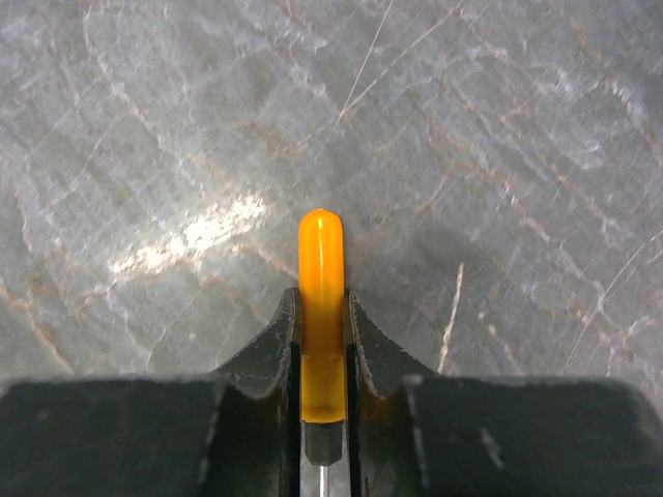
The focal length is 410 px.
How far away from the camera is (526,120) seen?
15.8cm

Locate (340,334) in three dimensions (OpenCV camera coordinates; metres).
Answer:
(0.004, 0.030, 0.140)

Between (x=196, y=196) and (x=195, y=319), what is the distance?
0.047 meters

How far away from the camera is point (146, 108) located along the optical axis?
0.153 metres

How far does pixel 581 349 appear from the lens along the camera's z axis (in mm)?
158

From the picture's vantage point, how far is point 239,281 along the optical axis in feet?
0.503

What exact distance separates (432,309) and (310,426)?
62 mm

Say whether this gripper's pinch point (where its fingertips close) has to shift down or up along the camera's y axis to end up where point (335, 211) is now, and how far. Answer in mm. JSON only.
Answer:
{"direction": "up", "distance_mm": 32}

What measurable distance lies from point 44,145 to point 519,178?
183 mm

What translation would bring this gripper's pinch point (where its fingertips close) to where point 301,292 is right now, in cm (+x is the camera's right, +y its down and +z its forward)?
(-0.7, -0.3, -0.8)

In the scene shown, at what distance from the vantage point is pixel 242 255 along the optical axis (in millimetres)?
153

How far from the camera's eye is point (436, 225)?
156 millimetres

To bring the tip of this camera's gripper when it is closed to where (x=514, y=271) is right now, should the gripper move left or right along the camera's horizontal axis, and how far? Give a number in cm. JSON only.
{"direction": "right", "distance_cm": 7.4}

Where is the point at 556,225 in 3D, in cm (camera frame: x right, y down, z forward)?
(8.9, -0.9, 15.8)

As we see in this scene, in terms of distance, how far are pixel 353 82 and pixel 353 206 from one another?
0.158 feet

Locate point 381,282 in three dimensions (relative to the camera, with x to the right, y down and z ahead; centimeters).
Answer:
(2.0, 1.3, 15.5)

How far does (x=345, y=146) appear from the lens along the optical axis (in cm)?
15.5

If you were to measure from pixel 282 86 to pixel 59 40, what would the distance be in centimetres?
8.6

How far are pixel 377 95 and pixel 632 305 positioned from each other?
13.0 centimetres

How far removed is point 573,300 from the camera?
0.517 ft

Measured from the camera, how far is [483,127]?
6.20 inches

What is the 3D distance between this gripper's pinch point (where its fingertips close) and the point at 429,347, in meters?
0.045
